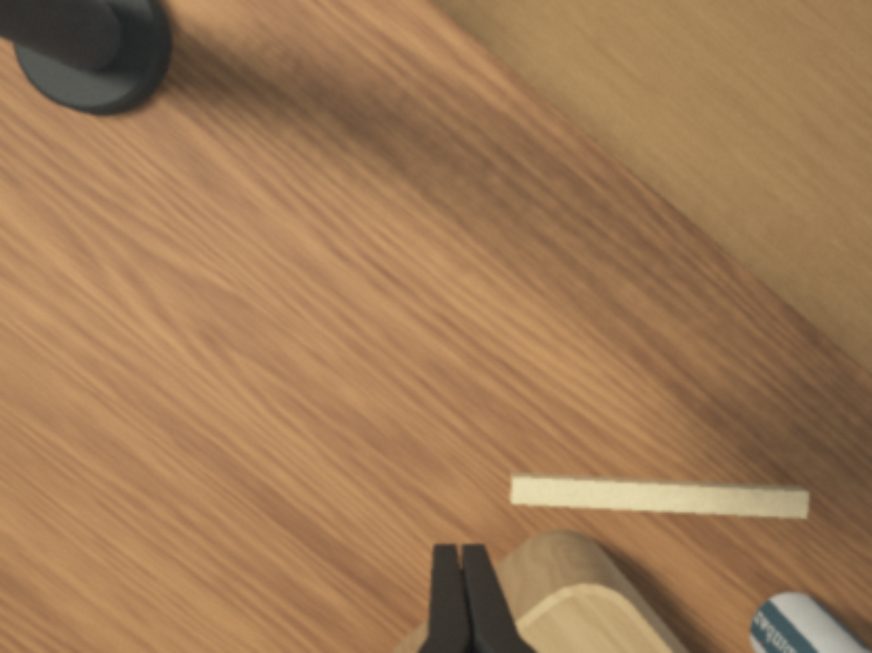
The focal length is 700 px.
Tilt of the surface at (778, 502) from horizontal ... 1°
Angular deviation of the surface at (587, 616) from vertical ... 90°
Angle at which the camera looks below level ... 81°
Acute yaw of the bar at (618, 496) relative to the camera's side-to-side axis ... 3°
